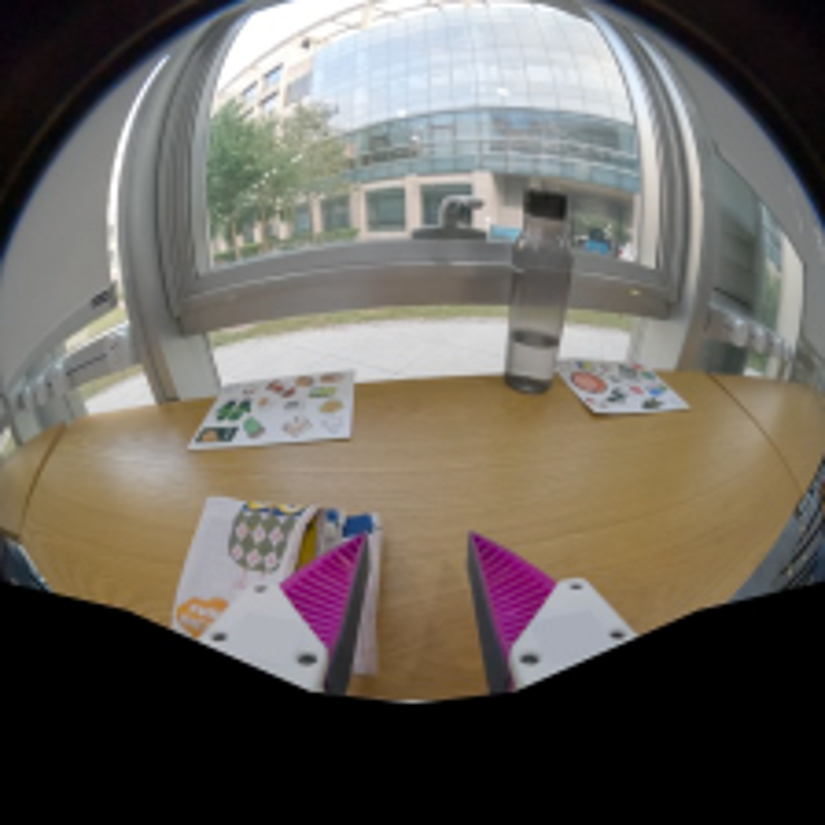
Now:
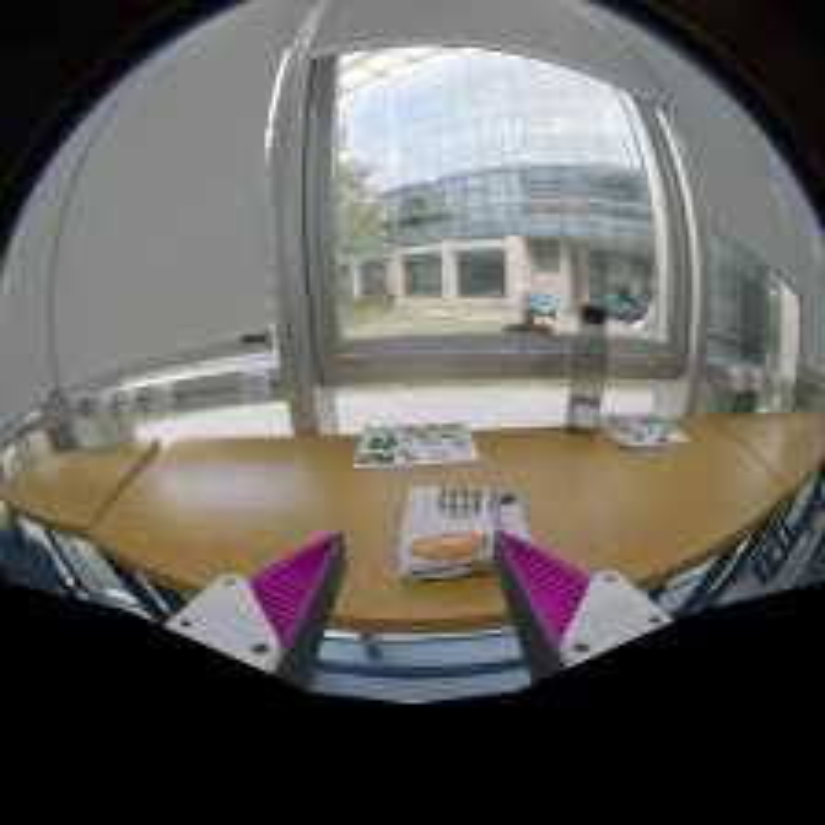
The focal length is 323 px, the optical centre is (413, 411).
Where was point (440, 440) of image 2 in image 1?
[306, 400]
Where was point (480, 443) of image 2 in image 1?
[360, 406]
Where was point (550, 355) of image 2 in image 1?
[483, 269]
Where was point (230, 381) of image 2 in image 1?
[97, 349]
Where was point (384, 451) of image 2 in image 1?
[230, 422]
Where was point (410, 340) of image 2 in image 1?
[277, 262]
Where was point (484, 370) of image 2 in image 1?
[380, 294]
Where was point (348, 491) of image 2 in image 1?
[168, 488]
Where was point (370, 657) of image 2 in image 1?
hidden
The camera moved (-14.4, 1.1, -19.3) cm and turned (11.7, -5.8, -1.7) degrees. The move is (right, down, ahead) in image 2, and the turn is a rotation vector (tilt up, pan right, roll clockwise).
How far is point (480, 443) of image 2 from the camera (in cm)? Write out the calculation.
In image 1: (360, 406)
Lens distortion: small
Corrected for the turn = (360, 406) rotated by (-11.7, 5.8, 1.7) degrees = (392, 471)
Shift in x = 392 − 480 = -88 px
Pixels from centre = 392 − 413 = -21 px
Depth = (focal length × move right − pixels from centre × move ahead) ÷ shift = (323 × (-14.4) − (-21) × (-19.3)) ÷ (-88) = (-4651.2 − 405.3) ÷ (-88) = -5056.5 ÷ (-88) = 57.5 cm
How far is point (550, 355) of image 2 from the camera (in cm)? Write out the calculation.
In image 1: (483, 269)
Lens distortion: too large to triangulate
Estimated depth ≈ 62.6 cm
